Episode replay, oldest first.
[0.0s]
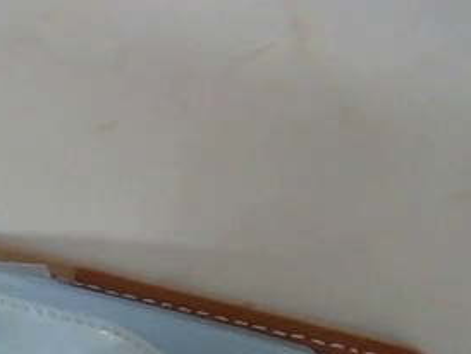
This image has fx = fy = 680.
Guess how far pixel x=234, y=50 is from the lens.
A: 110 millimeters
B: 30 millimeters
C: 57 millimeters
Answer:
A: 110 millimeters
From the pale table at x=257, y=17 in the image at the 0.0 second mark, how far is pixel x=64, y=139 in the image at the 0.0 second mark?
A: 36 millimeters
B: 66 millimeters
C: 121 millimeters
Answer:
A: 36 millimeters
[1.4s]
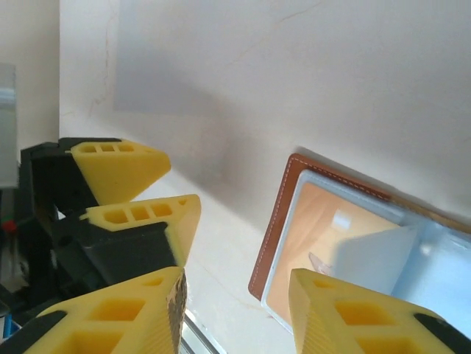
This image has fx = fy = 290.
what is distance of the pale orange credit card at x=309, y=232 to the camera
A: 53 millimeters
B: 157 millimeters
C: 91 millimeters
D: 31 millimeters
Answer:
B: 157 millimeters
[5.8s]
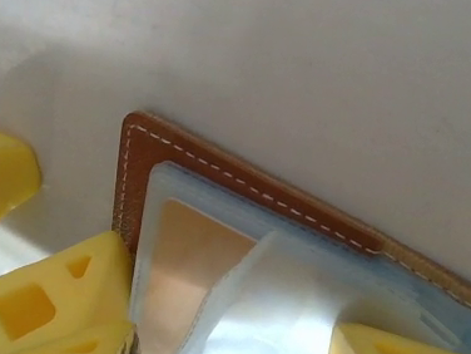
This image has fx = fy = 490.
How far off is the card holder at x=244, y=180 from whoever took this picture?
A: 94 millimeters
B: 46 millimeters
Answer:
A: 94 millimeters
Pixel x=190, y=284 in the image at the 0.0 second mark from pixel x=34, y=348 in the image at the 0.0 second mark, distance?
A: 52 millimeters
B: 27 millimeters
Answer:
B: 27 millimeters
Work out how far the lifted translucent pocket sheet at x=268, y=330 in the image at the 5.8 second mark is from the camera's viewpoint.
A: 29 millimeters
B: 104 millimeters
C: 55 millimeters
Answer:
B: 104 millimeters
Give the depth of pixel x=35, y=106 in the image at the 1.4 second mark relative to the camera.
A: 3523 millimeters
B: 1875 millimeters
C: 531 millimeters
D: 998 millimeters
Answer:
C: 531 millimeters
